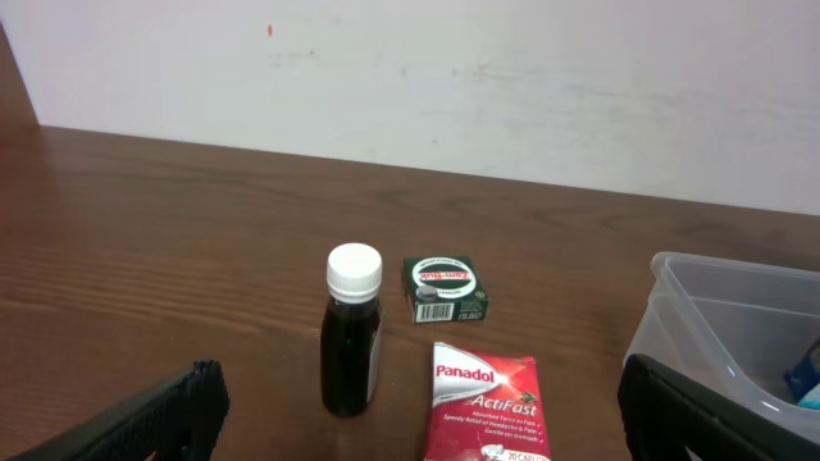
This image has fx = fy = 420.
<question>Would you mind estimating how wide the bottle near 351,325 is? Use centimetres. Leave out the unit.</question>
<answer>3.4</answer>
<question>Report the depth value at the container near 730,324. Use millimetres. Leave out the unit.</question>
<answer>311</answer>
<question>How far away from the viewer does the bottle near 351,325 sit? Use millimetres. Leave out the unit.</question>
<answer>229</answer>
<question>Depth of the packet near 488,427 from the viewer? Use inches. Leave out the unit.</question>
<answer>9.2</answer>
